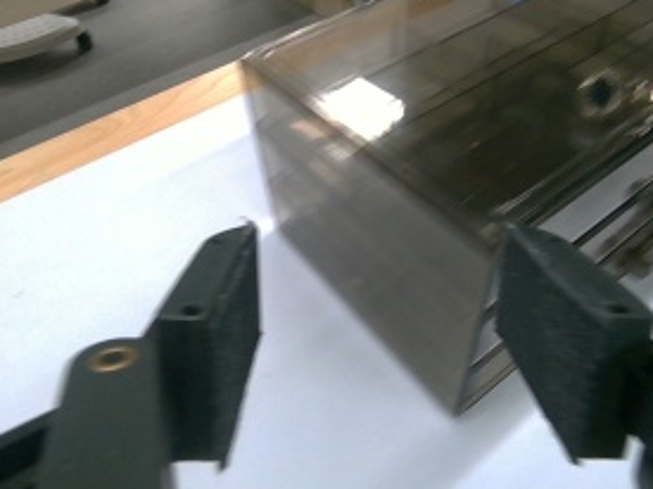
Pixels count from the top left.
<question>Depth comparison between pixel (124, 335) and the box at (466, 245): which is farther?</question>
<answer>pixel (124, 335)</answer>
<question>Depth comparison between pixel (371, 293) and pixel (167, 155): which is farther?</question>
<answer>pixel (167, 155)</answer>
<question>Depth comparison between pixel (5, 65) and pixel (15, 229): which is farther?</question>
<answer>pixel (5, 65)</answer>
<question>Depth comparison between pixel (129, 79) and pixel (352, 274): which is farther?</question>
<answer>pixel (129, 79)</answer>
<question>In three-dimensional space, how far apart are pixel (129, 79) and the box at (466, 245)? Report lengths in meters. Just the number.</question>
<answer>1.605</answer>
